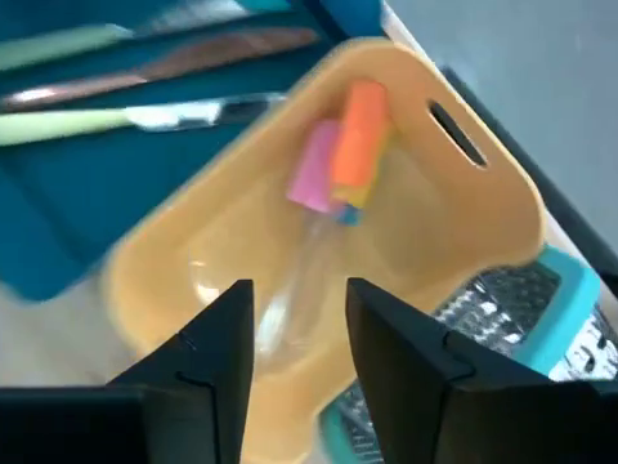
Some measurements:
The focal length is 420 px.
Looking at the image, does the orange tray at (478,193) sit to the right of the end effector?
Yep.
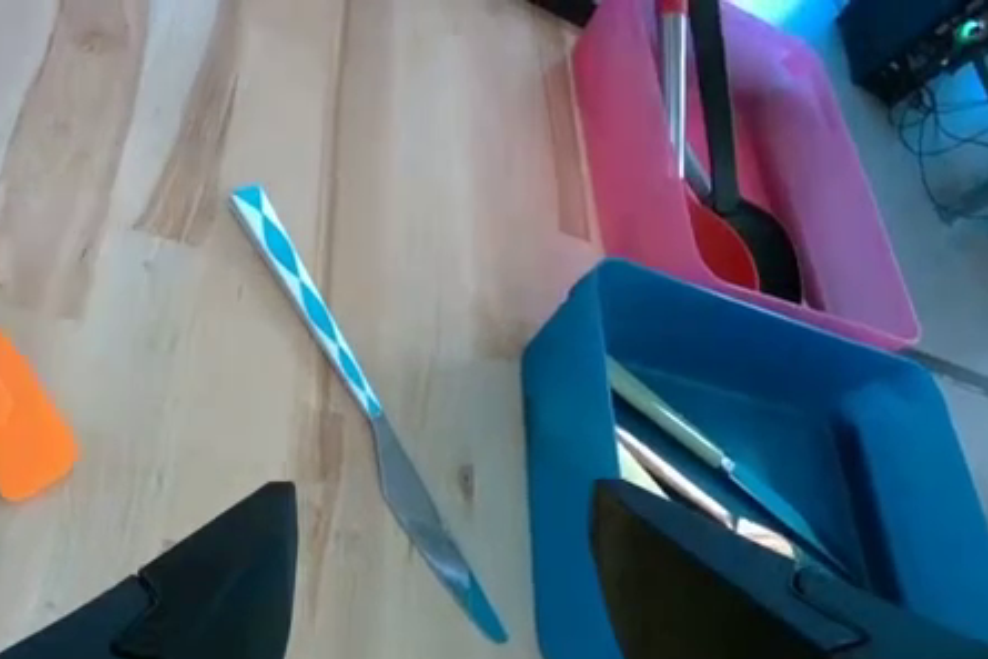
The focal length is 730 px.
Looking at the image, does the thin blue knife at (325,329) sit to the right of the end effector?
Nope.
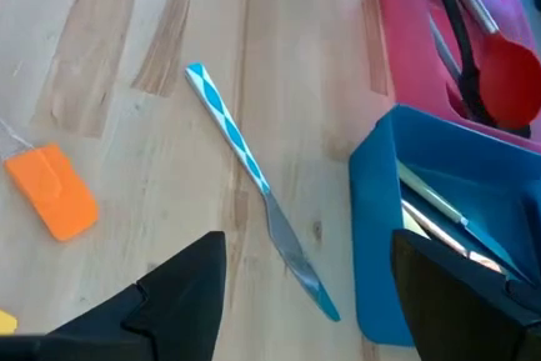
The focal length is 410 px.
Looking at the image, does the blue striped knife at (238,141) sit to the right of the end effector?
Nope.
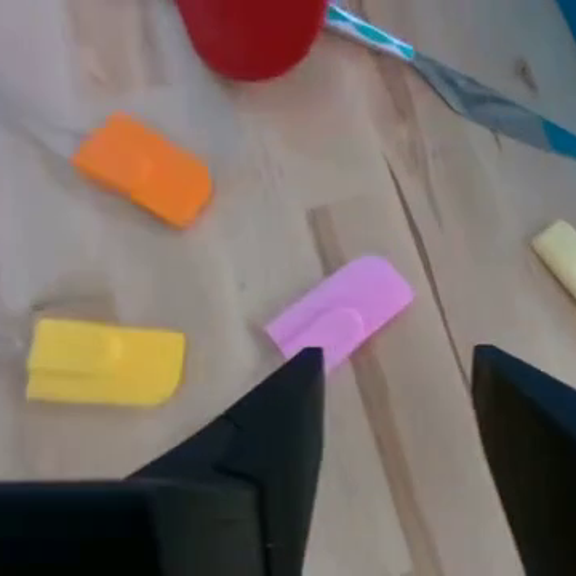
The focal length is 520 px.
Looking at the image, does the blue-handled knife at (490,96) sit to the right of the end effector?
Yep.
